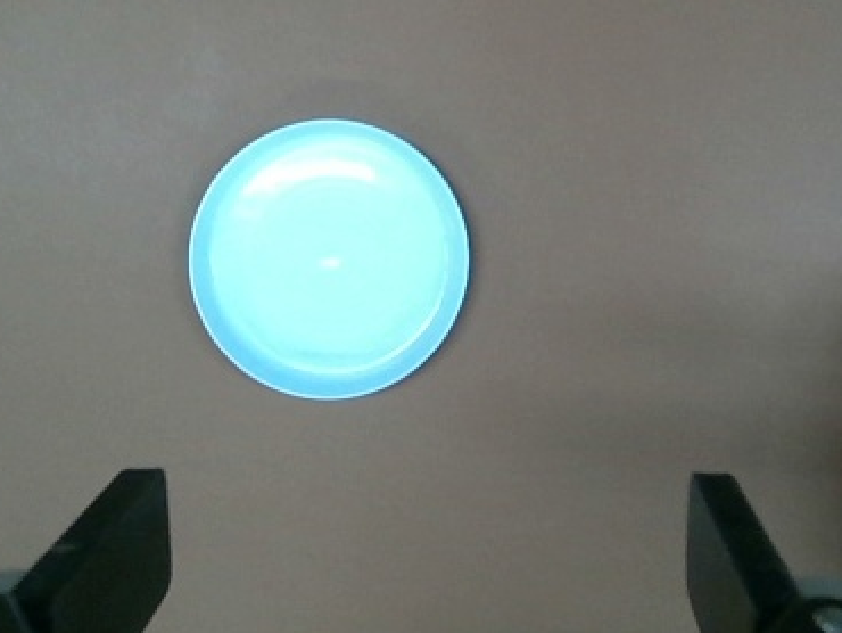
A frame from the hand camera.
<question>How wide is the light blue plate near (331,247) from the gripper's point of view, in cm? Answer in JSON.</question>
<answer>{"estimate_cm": 18.4}</answer>
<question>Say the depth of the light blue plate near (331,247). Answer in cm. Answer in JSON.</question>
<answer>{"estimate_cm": 59.8}</answer>
